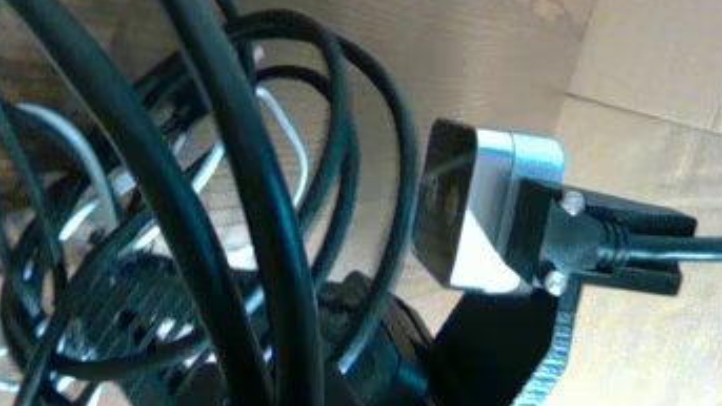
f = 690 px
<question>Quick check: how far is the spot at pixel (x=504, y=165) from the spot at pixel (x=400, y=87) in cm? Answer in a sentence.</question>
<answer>The spot at pixel (x=504, y=165) and the spot at pixel (x=400, y=87) are 26.9 cm apart.</answer>
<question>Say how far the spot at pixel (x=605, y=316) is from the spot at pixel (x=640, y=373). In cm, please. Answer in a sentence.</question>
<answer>In the real scene, the spot at pixel (x=605, y=316) and the spot at pixel (x=640, y=373) are separated by 7.7 cm, point to point.</answer>
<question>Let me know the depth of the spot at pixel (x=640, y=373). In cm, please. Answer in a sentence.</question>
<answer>The spot at pixel (x=640, y=373) appears at a camera distance of 90.9 cm.</answer>
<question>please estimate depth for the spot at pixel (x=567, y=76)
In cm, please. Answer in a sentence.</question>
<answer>As far as I can tell, the spot at pixel (x=567, y=76) is 87.4 cm from the camera.</answer>
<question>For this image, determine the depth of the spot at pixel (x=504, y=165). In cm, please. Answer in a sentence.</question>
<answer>The spot at pixel (x=504, y=165) has a depth from the camera of 17.7 cm.</answer>
